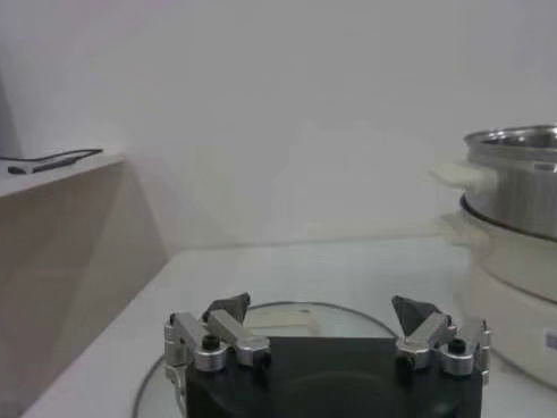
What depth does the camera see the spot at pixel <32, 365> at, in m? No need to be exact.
Roughly 0.89 m.
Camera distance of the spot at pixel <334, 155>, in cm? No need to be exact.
Its depth is about 71 cm.
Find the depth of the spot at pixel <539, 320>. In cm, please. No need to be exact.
About 31 cm.
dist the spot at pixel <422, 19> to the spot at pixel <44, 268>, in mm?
898 mm or so.
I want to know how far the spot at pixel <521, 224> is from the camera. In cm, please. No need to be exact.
31 cm or so.
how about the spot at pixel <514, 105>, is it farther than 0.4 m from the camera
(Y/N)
Y
